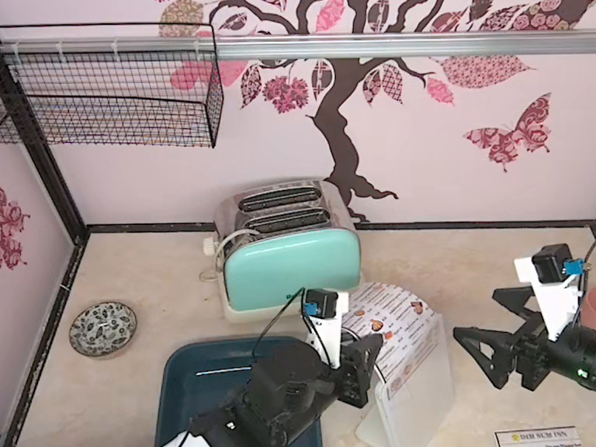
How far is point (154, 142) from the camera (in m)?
0.90
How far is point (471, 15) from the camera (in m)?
0.94
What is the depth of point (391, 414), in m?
0.79
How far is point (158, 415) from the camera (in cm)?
87.6
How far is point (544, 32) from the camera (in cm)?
95.6
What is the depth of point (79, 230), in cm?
123.5
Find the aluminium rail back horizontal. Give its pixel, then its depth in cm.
(186, 38), 94.1 cm
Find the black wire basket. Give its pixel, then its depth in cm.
(79, 87), 97.1 cm
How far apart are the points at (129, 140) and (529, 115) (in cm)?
74.5
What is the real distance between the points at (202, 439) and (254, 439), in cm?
5.7
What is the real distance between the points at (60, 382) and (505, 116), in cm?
96.4
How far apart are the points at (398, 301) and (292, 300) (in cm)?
30.1
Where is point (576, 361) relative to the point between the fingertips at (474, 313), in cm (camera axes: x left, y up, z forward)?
-7.5, -4.2, -10.1
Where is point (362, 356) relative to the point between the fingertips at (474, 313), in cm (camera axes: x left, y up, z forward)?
13.1, -5.5, 2.6
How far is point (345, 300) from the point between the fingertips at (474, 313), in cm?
15.2
